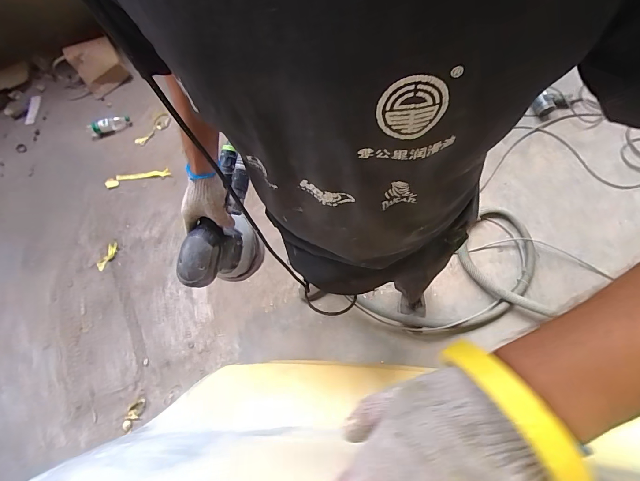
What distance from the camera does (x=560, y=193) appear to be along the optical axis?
992 millimetres

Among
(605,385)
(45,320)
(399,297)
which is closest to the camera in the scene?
(605,385)

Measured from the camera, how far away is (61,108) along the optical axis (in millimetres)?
1335

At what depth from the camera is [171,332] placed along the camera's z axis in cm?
113.2

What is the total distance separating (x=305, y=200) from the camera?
0.325 m

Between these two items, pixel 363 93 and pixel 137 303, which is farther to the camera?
pixel 137 303

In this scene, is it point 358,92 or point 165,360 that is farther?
point 165,360

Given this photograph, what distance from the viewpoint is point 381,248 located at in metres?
0.385

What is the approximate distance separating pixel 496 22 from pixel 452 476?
228 mm

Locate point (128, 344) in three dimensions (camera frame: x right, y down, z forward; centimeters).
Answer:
(-67.2, 36.1, 113.5)

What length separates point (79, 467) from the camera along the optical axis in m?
0.262

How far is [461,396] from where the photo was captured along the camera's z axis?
0.642 feet

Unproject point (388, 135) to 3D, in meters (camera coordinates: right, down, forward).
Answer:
(0.042, -0.066, 0.207)

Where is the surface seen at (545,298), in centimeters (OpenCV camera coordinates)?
(63.4, 16.0, 96.1)

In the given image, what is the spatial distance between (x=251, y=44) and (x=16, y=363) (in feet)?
5.027

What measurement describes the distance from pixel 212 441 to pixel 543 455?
0.258 meters

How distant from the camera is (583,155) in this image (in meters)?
0.965

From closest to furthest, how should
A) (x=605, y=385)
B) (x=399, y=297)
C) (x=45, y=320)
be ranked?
(x=605, y=385) → (x=399, y=297) → (x=45, y=320)

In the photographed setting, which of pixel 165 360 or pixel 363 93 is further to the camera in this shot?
pixel 165 360

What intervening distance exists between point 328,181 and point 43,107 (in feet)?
5.420

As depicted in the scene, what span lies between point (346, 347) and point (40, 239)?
121.5 cm

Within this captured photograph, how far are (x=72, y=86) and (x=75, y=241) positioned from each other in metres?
0.669

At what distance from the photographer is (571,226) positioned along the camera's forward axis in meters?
0.975
